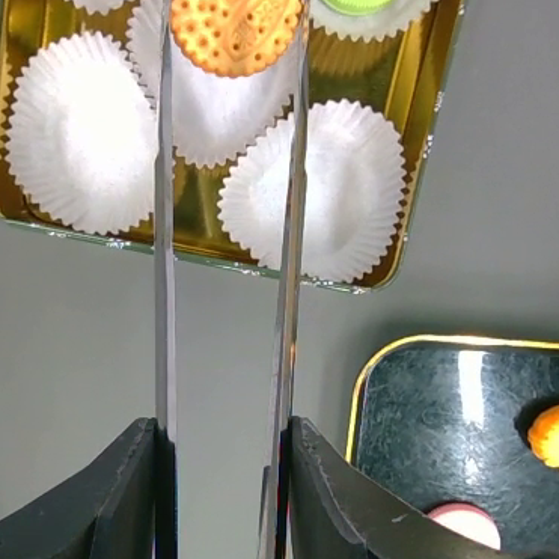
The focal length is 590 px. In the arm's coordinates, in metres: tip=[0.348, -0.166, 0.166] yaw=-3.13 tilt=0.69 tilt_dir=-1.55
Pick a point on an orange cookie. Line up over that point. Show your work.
Orange cookie: pixel (229, 33)
Where the gripper would land: (228, 343)
Offset right in the picture ≈ 0.002 m
Offset up in the picture ≈ 0.118 m
Picture right, in the arm's axes = (cos(yaw), sin(yaw)) = (cos(-3.13), sin(-3.13)) = (-1.000, -0.012)
Picture up, in the arm's axes = (-sin(yaw), cos(yaw)) = (0.012, -1.000)
Move = offset right · picture right + offset up · picture up = 0.002 · (-1.000, -0.012) + 0.118 · (0.012, -1.000) = (-0.001, -0.118) m
New position = tip + move = (0.348, -0.166) + (-0.001, -0.118) = (0.347, -0.284) m
Length of the move = √((-0.001)² + (-0.118)²) = 0.118 m
Already lined up (within 0.02 m)? 0.118 ≥ 0.02, so no
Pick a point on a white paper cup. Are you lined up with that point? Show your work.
White paper cup: pixel (82, 134)
Where the gripper would land: (228, 343)
Offset right in the picture ≈ -0.059 m
Offset up in the picture ≈ 0.094 m
Picture right, in the arm's axes = (cos(yaw), sin(yaw)) = (cos(-3.13), sin(-3.13)) = (-1.000, -0.012)
Picture up, in the arm's axes = (-sin(yaw), cos(yaw)) = (0.012, -1.000)
Move = offset right · picture right + offset up · picture up = -0.059 · (-1.000, -0.012) + 0.094 · (0.012, -1.000) = (0.060, -0.093) m
New position = tip + move = (0.348, -0.166) + (0.060, -0.093) = (0.408, -0.259) m
Length of the move = √(0.060² + (-0.093)²) = 0.111 m
Lined up (within 0.02 m)? 0.111 ≥ 0.02, so no
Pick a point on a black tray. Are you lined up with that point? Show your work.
Black tray: pixel (443, 406)
Where the gripper would land: (228, 343)
Offset right in the picture ≈ 0.108 m
Offset up in the picture ≈ -0.032 m
Picture right, in the arm's axes = (cos(yaw), sin(yaw)) = (cos(-3.13), sin(-3.13)) = (-1.000, -0.012)
Picture up, in the arm's axes = (-sin(yaw), cos(yaw)) = (0.012, -1.000)
Move = offset right · picture right + offset up · picture up = 0.108 · (-1.000, -0.012) + (-0.032) · (0.012, -1.000) = (-0.108, 0.031) m
New position = tip + move = (0.348, -0.166) + (-0.108, 0.031) = (0.240, -0.135) m
Length of the move = √((-0.108)² + 0.031²) = 0.112 m
Lined up (within 0.02 m)? 0.112 ≥ 0.02, so no
